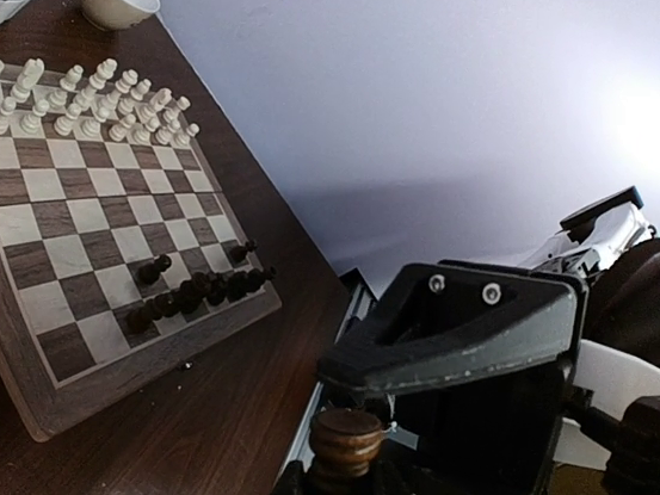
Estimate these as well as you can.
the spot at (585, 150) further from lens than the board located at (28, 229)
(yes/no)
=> Yes.
